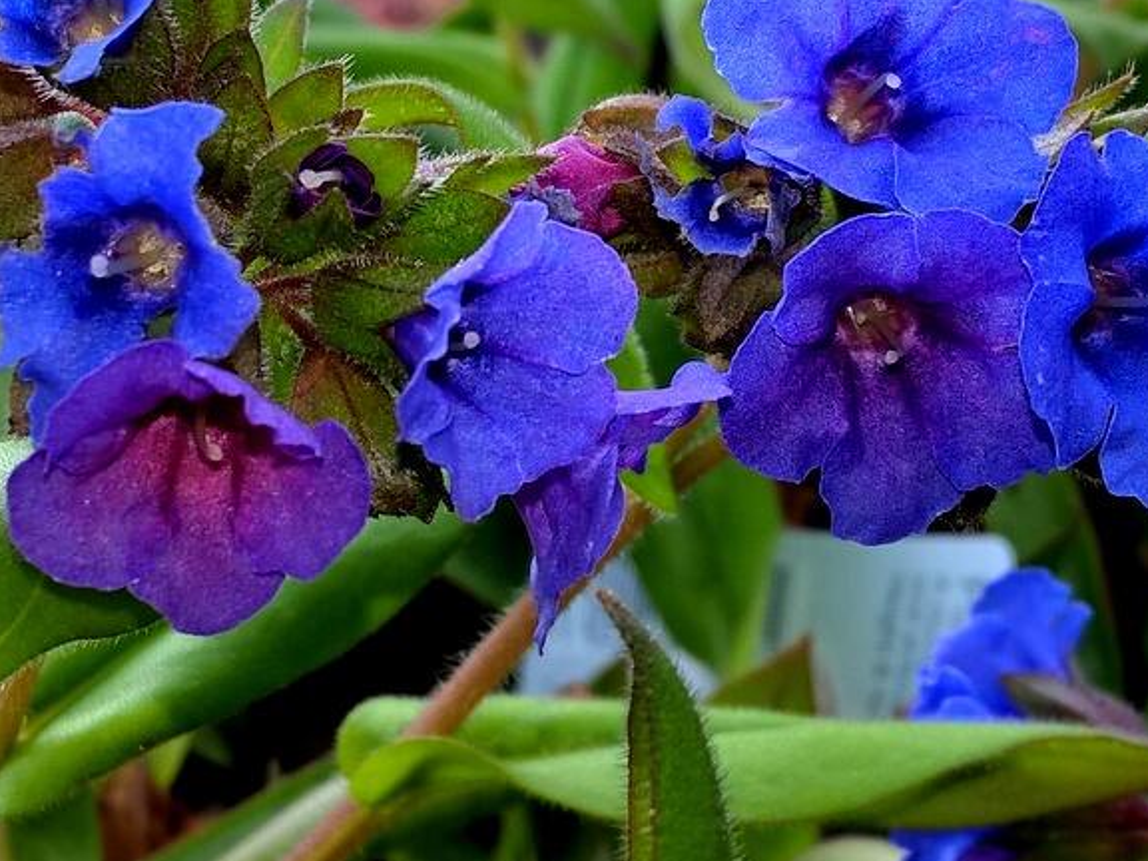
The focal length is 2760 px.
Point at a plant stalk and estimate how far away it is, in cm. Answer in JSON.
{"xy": [447, 716], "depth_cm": 17.6}
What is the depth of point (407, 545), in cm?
18.4
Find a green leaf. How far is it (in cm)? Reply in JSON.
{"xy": [776, 760], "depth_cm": 17.3}
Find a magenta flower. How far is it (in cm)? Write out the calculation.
Pixel: (186, 489)
Edge pixels: (14, 473), (365, 509)
Span in the image = sqrt((365 - 14)^2 + (509 - 473)^2) = 353 px
True span ≈ 1.8 cm
Distance from the camera = focal length * true span / span in the image = 2760 * 1.8 / 353 = 14.1 cm
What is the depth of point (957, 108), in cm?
14.5
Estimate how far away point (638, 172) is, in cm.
15.0
